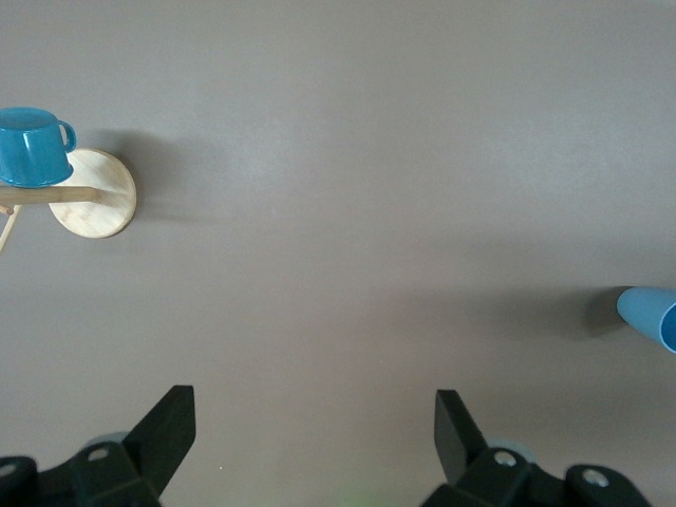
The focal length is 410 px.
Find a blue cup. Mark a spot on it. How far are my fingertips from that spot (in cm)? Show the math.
Where the fingertips would meet: pixel (315, 412), depth ≈ 16.4 cm
Blue cup: pixel (34, 145), depth ≈ 45.1 cm
Forward = object depth - fingertip depth = 45.1 - 16.4 = 28.7 cm
Right of the fingertips ≈ -33.1 cm
Down from the fingertips ≈ -18.8 cm
Distance = √(forward² + right² + down²) = √(28.7² + (-33.1)² + (-18.8)²) = 47.7 cm
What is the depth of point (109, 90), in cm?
58.4
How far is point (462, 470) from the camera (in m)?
0.116
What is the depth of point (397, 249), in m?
0.612
